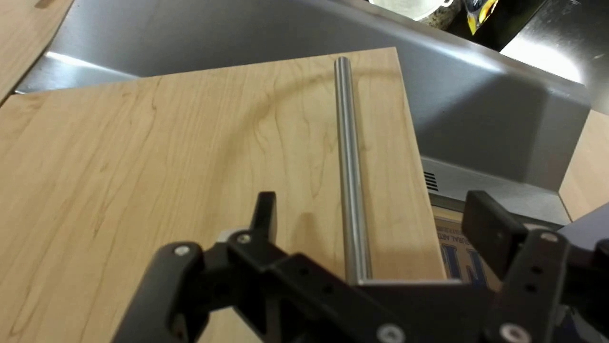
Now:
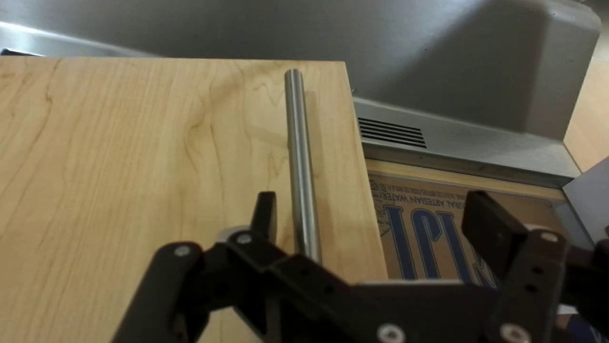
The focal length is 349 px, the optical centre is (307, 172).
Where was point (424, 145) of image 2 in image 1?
[436, 188]
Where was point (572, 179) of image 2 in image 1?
[562, 226]
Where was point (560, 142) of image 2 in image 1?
[556, 192]
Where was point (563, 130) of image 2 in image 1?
[559, 182]
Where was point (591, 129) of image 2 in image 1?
[586, 182]
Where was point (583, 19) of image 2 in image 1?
[577, 95]
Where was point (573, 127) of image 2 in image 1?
[569, 180]
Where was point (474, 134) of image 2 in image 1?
[480, 181]
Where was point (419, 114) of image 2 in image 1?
[434, 161]
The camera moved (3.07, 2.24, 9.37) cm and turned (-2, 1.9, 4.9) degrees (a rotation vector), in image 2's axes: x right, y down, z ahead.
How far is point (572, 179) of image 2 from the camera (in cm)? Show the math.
Match in image 1: (562, 226)
Lens distortion: small
Corrected for the turn = (562, 226) rotated by (2, -1.9, -4.9) degrees = (547, 192)
Parallax in x = 547 - 572 = -25 px
Pixels from centre = 547 - 307 = 240 px
Depth = (focal length * move right - pixels from centre * move ahead) / parallax = (349 * 3.07 - 240 * 9.37) / (-25) = (1071.43 - 2248.8) / (-25) = -1177.37 / (-25) = 47.1 cm
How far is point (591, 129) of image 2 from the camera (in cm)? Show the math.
Match in image 1: (586, 182)
Lens distortion: small
Corrected for the turn = (586, 182) rotated by (2, -1.9, -4.9) degrees = (567, 147)
Parallax in x = 567 - 591 = -24 px
Pixels from centre = 567 - 307 = 260 px
Depth = (focal length * move right - pixels from centre * move ahead) / parallax = (349 * 3.07 - 260 * 9.37) / (-24) = (1071.43 - 2436.2) / (-24) = -1364.77 / (-24) = 56.9 cm
